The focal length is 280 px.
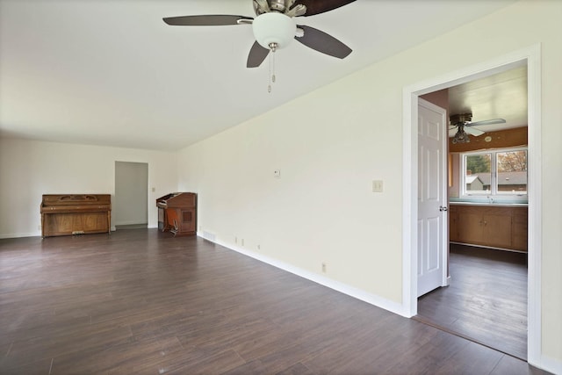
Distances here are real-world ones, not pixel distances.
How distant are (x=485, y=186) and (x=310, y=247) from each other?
4.80 metres

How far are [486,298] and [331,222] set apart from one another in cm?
177

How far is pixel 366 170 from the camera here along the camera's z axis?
279 centimetres

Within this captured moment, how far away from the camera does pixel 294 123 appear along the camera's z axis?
3.74 metres

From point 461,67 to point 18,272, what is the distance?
558 cm

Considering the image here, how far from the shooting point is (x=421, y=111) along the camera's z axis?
2.90 metres

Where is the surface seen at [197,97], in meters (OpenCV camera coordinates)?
(-1.10, -1.19, 3.62)

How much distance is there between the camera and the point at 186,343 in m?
2.04

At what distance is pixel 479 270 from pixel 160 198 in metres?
7.61

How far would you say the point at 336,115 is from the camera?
10.2 feet

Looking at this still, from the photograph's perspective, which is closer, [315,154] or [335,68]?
[335,68]

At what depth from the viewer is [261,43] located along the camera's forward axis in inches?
61.7

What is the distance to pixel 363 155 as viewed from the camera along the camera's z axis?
2824 millimetres

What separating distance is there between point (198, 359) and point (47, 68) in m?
3.04

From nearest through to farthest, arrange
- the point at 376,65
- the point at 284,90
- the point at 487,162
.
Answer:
1. the point at 376,65
2. the point at 284,90
3. the point at 487,162

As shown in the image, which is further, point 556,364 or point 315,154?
point 315,154

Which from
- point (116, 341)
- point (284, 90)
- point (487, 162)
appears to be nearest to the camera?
point (116, 341)

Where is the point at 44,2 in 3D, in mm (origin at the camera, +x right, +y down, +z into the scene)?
(-1523, -1193, 1774)

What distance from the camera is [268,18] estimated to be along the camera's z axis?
1.44m

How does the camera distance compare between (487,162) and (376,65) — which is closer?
(376,65)

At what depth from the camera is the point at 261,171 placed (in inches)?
175

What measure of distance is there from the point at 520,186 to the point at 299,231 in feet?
16.0

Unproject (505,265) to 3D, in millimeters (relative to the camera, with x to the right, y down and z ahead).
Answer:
(3338, 1163, 4102)
